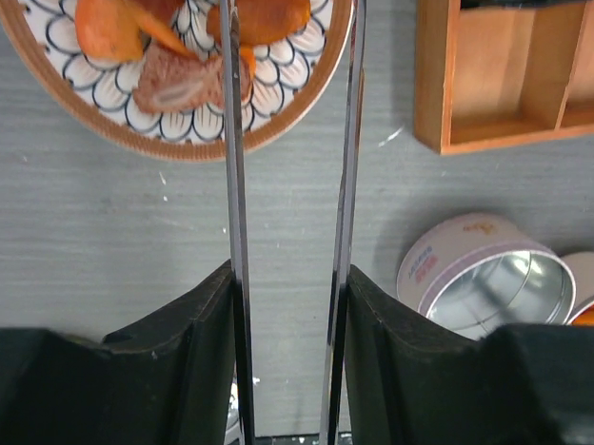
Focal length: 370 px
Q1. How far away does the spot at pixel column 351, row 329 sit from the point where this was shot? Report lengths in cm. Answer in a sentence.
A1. The camera is 10.7 cm from the spot at pixel column 351, row 329.

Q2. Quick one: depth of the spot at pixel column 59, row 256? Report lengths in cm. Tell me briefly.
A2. Looks like 31.8 cm.

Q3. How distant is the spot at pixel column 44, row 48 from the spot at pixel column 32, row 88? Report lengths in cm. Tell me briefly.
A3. approx 4.9 cm

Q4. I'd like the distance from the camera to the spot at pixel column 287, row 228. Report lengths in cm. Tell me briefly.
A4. Depth: 33.2 cm.

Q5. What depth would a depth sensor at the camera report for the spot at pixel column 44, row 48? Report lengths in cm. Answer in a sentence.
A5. I'd estimate 22.4 cm.

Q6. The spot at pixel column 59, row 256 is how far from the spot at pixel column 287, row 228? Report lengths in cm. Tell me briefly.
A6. Roughly 19.9 cm.

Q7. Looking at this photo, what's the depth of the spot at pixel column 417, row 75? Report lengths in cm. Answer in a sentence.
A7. I'd say 28.2 cm.

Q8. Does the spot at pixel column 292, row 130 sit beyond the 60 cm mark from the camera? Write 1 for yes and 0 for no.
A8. 0

